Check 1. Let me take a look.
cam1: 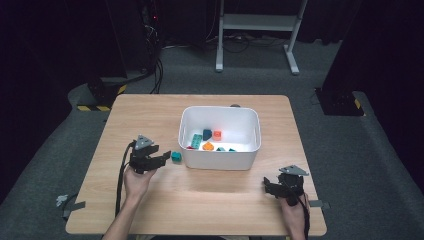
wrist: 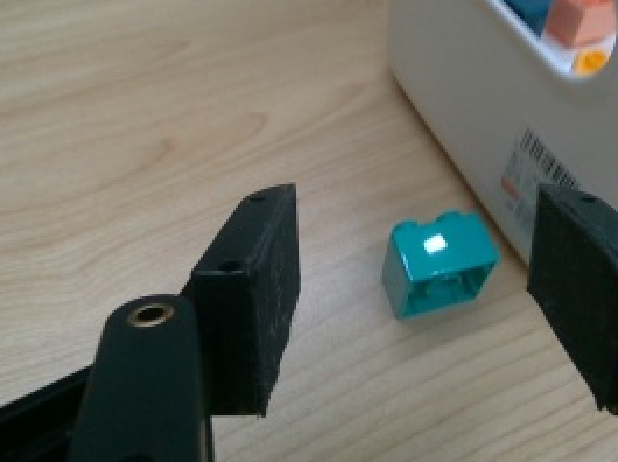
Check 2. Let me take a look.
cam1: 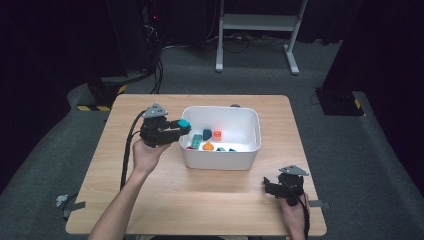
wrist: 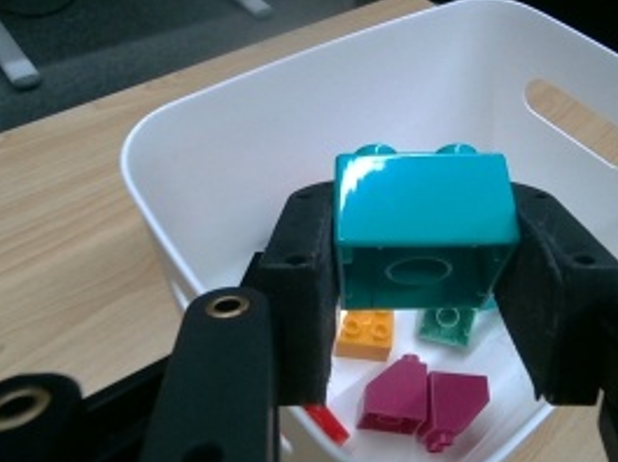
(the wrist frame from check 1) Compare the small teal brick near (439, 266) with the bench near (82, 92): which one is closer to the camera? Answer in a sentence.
Pretty sure it's the small teal brick.
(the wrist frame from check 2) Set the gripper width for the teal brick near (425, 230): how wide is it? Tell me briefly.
0.032 metres wide.
